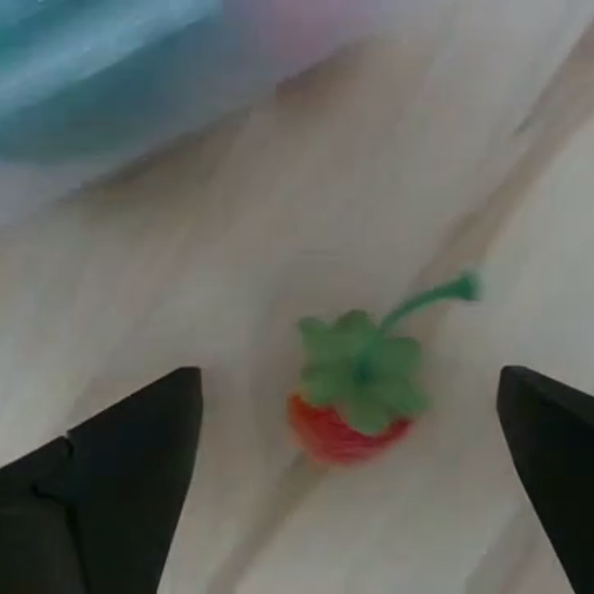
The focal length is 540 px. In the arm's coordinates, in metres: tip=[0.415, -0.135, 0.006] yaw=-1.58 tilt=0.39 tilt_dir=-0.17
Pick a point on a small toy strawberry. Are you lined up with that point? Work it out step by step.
Small toy strawberry: pixel (352, 396)
Going straight down, the gripper lands at: (355, 395)
Gap right in the picture ≈ -0.001 m
Gap up in the picture ≈ 0.000 m
Picture right, in the arm's axes = (cos(yaw), sin(yaw)) = (cos(-1.58), sin(-1.58)) = (-0.009, -1.000)
Picture up, in the arm's axes = (-sin(yaw), cos(yaw)) = (1.000, -0.009)
Move = gap right * picture right + gap up * picture up = -0.001 * (-0.009, -1.000) + 0.000 * (1.000, -0.009) = (0.000, 0.001) m
Target = tip + move = (0.415, -0.135) + (0.000, 0.001) = (0.415, -0.134) m
Length of the move = sqrt(0.000^2 + 0.001^2) = 0.001 m
Lined up (within 0.02 m)? 0.001 < 0.02, so yes
